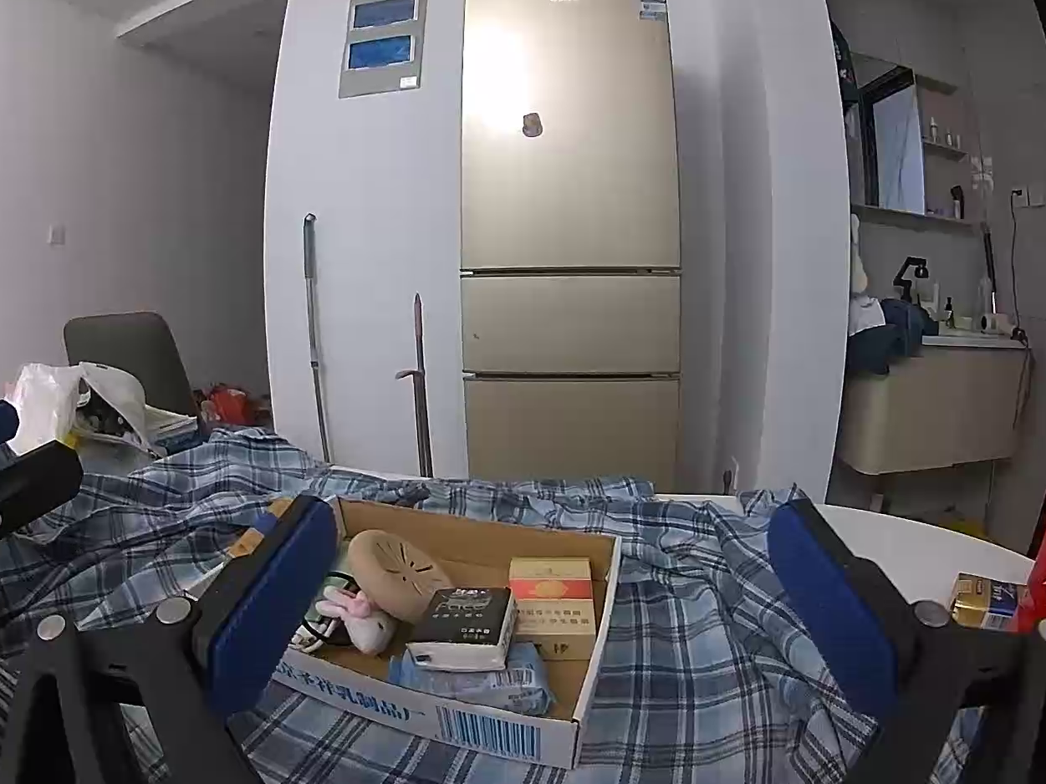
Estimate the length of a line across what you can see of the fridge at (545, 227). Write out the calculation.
Actual size ~ 51.5 cm
Edge pixels: (461, 227), (679, 229)
Size in the image = sqrt((679 - 461)**2 + (229 - 227)**2) = 218 px
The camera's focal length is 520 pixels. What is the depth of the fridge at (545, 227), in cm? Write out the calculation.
Distance from the camera = focal length * actual size / size in the image = 520 * 51.5 / 218 = 122.8 cm
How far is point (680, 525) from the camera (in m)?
0.401
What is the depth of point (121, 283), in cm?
205.9
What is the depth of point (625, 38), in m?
1.092
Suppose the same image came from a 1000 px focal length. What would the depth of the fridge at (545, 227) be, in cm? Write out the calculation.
Distance from the camera = focal length * actual size / size in the image = 1000 * 51.5 / 218 = 236.2 cm
